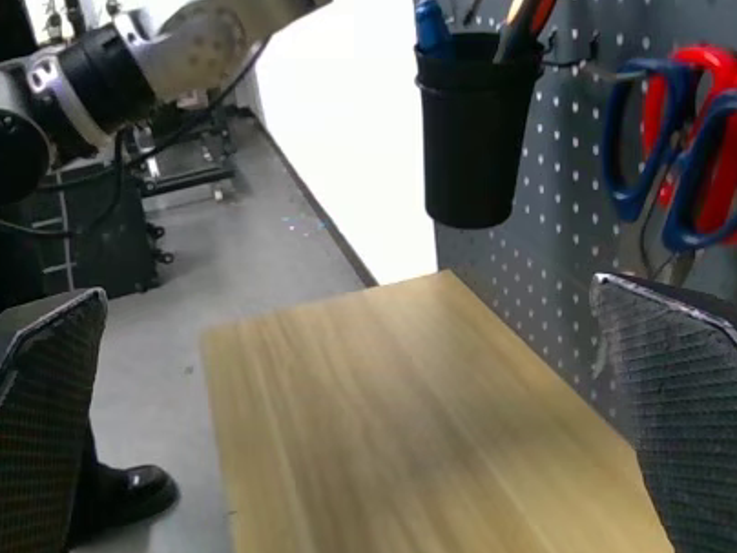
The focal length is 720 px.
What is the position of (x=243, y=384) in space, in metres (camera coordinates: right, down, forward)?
(-0.119, 0.102, 0.675)

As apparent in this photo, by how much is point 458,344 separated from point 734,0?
0.399 metres

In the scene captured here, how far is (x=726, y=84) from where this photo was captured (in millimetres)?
321

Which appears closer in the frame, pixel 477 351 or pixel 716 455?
pixel 716 455

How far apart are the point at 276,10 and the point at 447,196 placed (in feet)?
0.580

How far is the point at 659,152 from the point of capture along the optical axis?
0.356 meters

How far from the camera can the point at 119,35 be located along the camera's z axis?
1.244 feet

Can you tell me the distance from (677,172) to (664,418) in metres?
0.292

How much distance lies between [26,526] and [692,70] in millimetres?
341

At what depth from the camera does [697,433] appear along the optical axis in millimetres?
84

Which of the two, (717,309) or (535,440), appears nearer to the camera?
(717,309)

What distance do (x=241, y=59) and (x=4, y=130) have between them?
13.5cm

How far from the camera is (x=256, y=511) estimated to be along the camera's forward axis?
0.522m

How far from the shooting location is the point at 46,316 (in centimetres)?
8.1

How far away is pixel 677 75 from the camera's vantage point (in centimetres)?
33.5

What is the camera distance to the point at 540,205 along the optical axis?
56.7 centimetres

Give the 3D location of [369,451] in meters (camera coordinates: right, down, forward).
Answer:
(0.000, 0.135, 0.561)

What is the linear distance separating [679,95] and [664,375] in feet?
0.930

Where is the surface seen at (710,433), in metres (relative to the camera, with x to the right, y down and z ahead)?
(0.036, 0.017, 0.081)

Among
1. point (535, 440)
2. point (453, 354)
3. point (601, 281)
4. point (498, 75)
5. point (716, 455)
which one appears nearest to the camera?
point (716, 455)

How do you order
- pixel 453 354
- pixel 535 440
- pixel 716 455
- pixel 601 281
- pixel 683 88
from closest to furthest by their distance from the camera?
pixel 716 455 < pixel 601 281 < pixel 683 88 < pixel 535 440 < pixel 453 354

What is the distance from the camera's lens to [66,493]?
3.21 inches

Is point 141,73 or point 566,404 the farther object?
point 566,404
